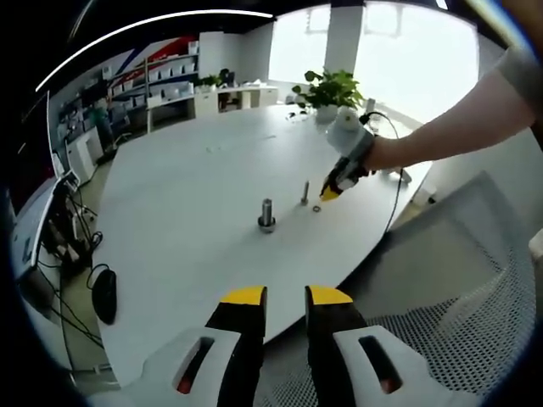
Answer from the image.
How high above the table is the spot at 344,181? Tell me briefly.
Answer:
Its height is 98 mm.
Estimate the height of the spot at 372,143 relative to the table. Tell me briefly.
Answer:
It's 182 mm up.
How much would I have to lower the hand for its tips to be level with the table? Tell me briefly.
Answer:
The tips are 153 mm up.
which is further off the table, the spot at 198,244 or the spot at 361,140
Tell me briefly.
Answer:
The spot at 361,140 is higher.
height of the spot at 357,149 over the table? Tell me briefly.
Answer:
Its height is 167 mm.
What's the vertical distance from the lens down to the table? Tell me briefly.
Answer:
It's 274 mm up.
